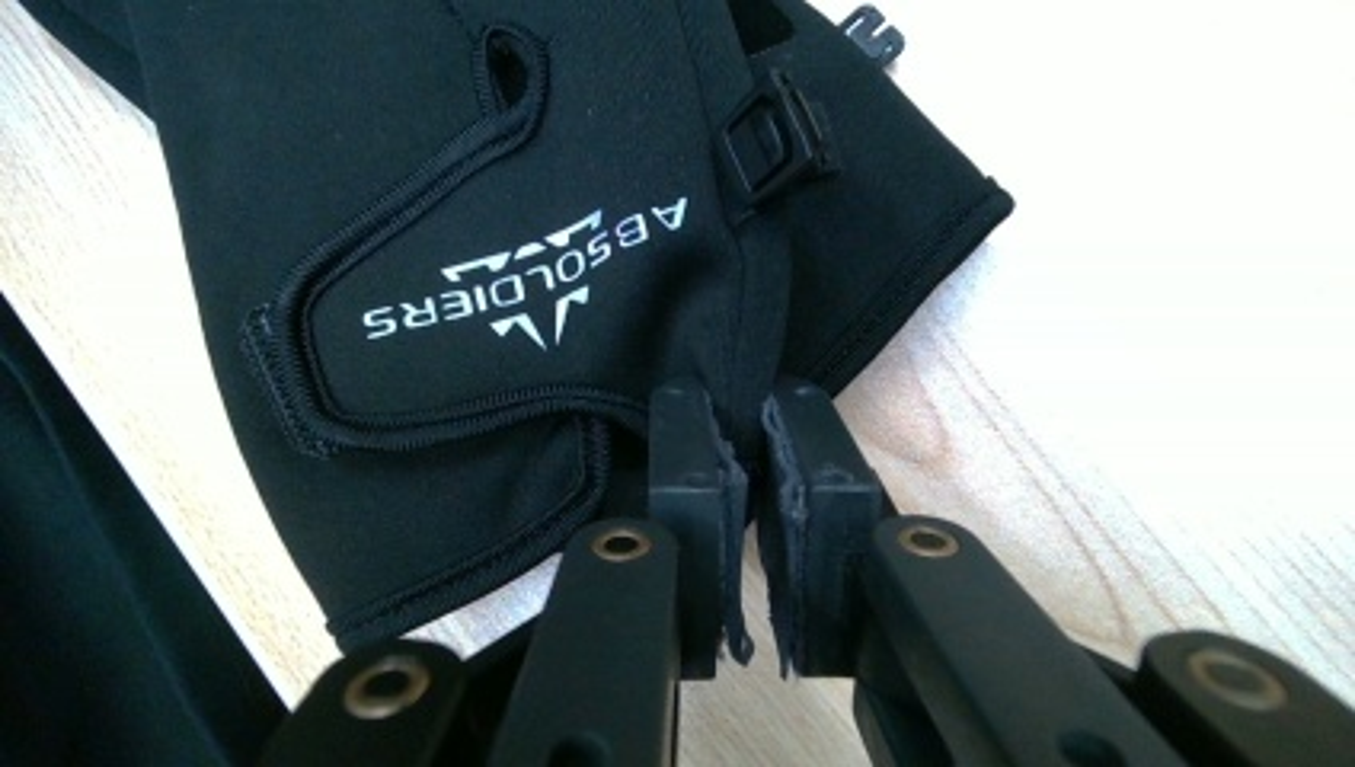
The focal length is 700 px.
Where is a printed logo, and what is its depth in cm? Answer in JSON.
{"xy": [519, 279], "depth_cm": 8.0}
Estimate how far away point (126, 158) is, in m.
0.145
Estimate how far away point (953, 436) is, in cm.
11.7
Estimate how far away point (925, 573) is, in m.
0.064
